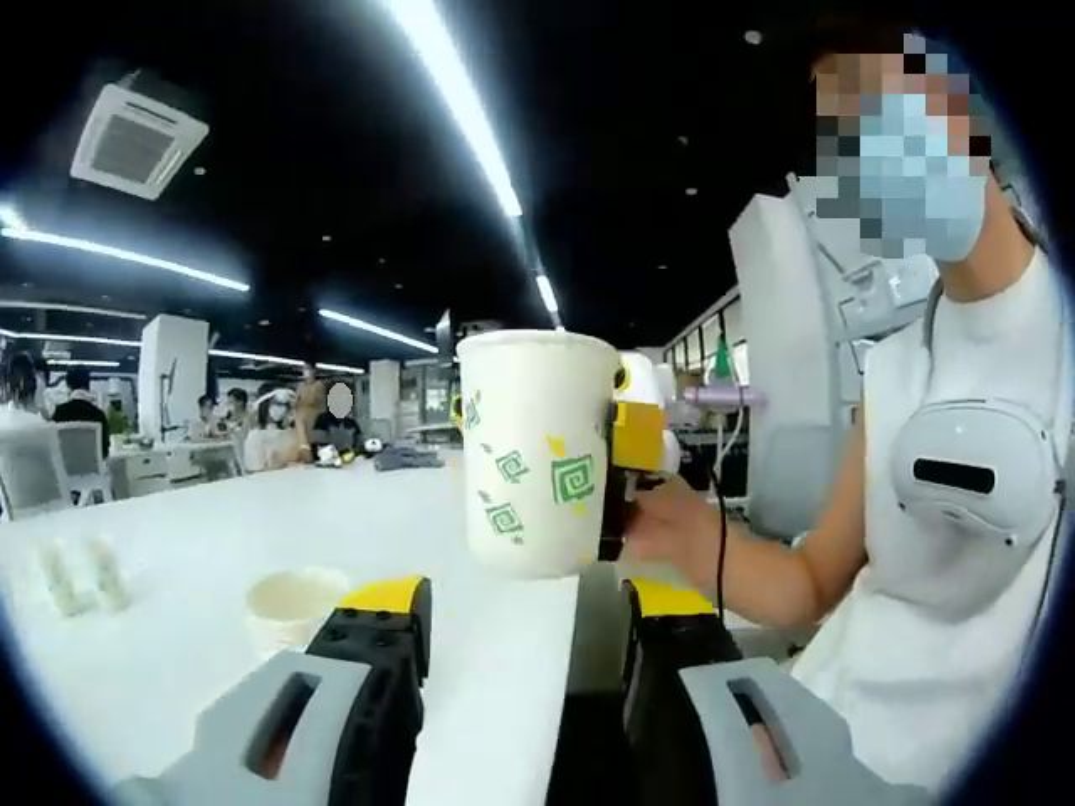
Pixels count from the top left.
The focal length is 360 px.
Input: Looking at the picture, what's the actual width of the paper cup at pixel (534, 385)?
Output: About 4.9 centimetres across.
